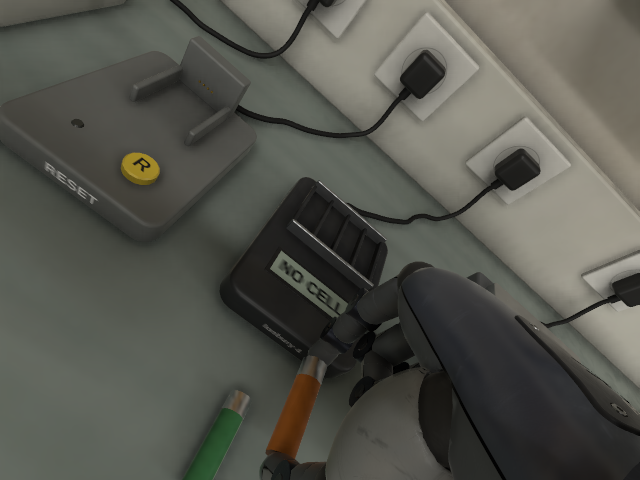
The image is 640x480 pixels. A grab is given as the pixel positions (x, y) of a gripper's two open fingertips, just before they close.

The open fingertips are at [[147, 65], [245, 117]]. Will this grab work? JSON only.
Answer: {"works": true}

